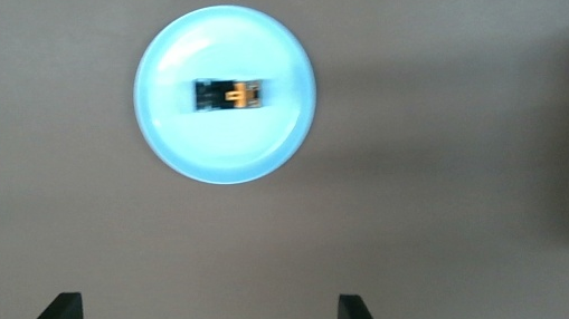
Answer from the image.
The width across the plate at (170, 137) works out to 19.1 cm.
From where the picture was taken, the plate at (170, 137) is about 47.4 cm away.
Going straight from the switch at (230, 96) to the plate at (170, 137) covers 8.7 cm.
